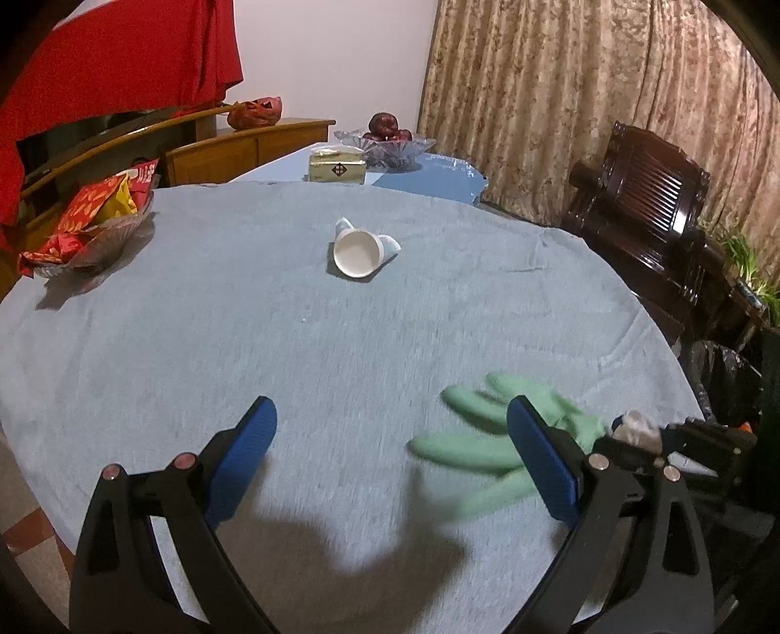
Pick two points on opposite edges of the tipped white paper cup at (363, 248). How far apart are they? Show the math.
Real size ≈ 5.3 cm
Edges: (351, 278), (370, 232)
Apparent size = sqrt((370 - 351)^2 + (278 - 232)^2) = 50 px
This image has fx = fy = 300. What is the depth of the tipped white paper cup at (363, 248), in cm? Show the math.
Depth = focal length * real size / apparent size = 300 * 5.3 / 50 = 31.8 cm
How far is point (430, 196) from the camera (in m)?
0.576
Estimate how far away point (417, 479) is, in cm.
17.0
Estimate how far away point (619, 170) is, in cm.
122.8
